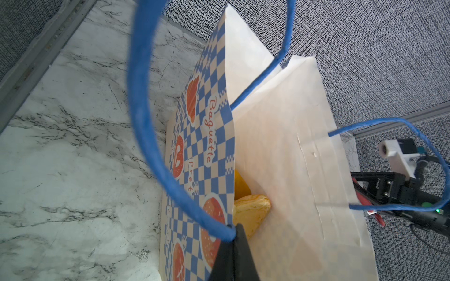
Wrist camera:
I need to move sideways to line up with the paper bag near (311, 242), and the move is 0.094 m to the right.
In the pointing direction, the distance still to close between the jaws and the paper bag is 0.049 m.
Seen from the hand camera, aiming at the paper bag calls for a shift down.
